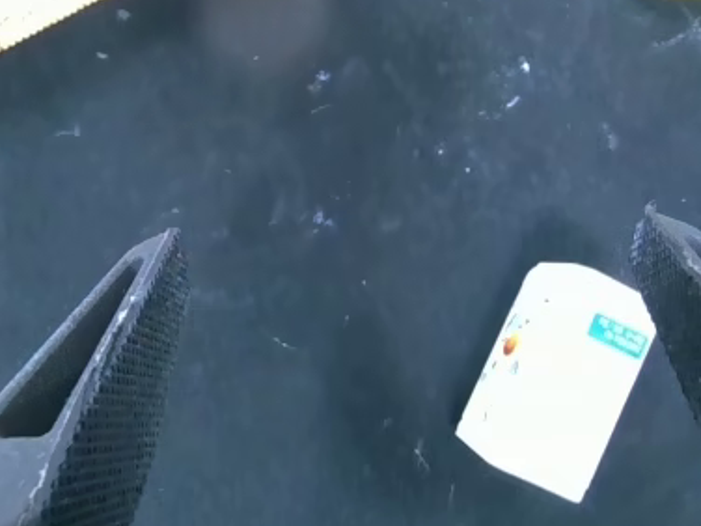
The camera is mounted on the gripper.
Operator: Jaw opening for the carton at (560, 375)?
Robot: 5.1 cm
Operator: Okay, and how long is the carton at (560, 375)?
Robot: 7.8 cm
